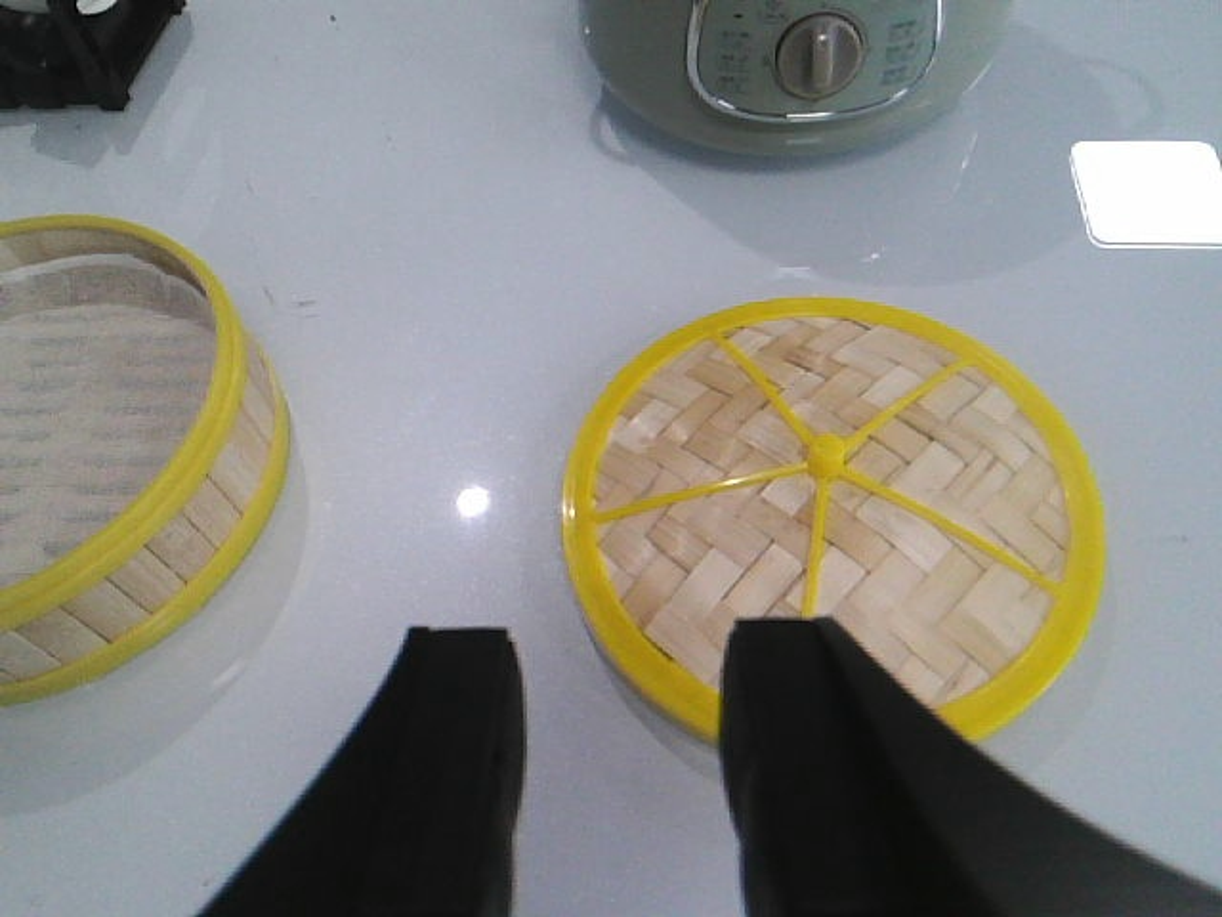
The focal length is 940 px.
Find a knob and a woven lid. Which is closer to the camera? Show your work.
Knob: at (821, 52), depth ≈ 44.9 cm
Woven lid: at (799, 457), depth ≈ 38.3 cm
Compare the depths: 38.3 < 44.9
Answer: woven lid
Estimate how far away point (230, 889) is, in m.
0.07
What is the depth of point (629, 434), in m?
0.41
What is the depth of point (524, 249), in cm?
51.9
